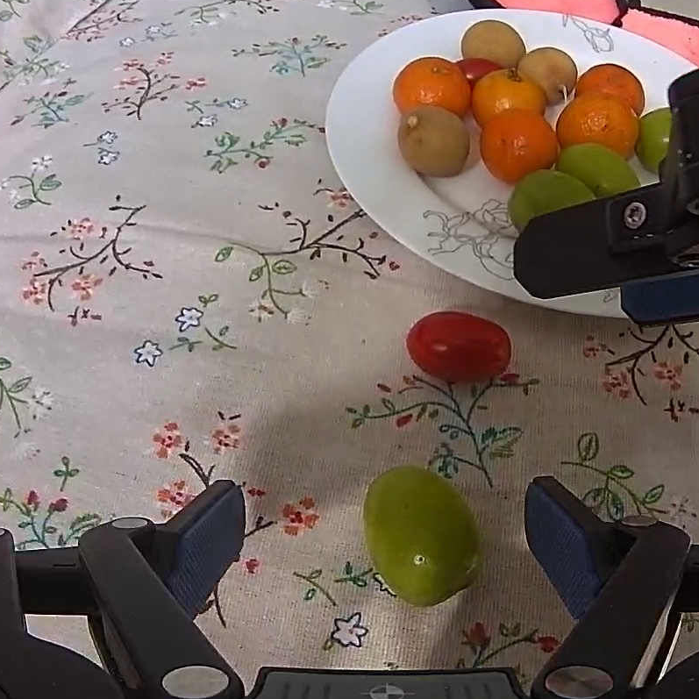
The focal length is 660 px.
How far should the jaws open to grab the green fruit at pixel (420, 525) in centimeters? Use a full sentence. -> The real width of the green fruit at pixel (420, 525) is roughly 2.7 cm.
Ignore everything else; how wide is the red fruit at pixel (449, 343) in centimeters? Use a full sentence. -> The red fruit at pixel (449, 343) has a width of 2.1 cm.
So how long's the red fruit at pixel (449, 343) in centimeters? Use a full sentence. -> At full length, the red fruit at pixel (449, 343) measures close to 3.1 cm.
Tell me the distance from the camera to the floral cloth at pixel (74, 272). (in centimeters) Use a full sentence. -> The range from the camera to the floral cloth at pixel (74, 272) is 21.9 cm.
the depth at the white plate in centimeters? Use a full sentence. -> By my estimate, the white plate is 23.1 cm from the camera.
